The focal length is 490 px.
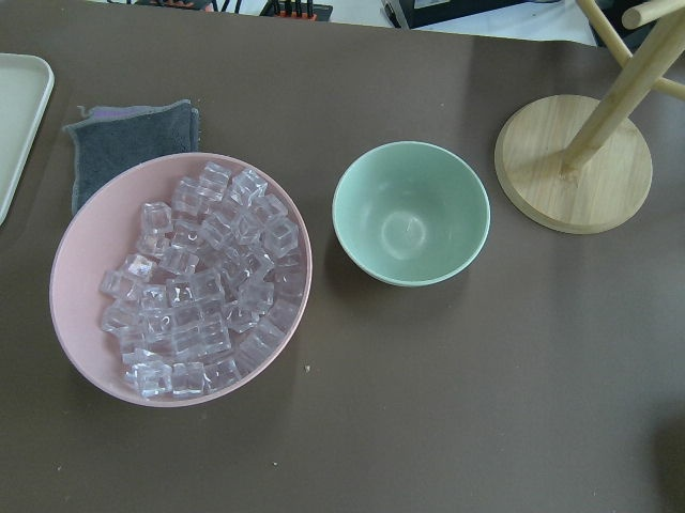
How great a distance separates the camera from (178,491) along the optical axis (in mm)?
411

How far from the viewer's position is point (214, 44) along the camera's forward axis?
1.836 ft

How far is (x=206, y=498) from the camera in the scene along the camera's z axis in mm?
409

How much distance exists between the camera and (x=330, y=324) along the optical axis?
0.453 metres

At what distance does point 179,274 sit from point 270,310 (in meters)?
0.097

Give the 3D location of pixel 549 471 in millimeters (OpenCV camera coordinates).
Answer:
(169, 179, 407)

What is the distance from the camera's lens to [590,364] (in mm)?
433

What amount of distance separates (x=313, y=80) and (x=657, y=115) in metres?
0.363

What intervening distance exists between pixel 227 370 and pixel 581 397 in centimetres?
29.9

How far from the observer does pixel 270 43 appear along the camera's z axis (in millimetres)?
558

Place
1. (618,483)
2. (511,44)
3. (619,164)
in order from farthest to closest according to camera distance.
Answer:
(511,44)
(619,164)
(618,483)

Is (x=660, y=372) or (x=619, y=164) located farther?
(x=619, y=164)

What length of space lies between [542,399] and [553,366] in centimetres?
3.1

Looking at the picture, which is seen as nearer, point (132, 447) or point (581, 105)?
point (132, 447)

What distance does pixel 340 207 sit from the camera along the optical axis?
43.5cm

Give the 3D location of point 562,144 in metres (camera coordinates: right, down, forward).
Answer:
(0.217, -0.109, 0.490)

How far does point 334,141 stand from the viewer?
51.5 centimetres

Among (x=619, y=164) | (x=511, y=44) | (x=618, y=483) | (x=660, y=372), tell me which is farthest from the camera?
(x=511, y=44)

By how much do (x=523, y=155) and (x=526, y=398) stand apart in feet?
0.759

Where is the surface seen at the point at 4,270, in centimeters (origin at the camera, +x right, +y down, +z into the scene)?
(-33.0, 1.6, 48.0)

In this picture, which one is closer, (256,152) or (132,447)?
(132,447)

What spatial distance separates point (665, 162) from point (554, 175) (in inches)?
4.68

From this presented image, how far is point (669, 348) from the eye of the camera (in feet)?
1.428
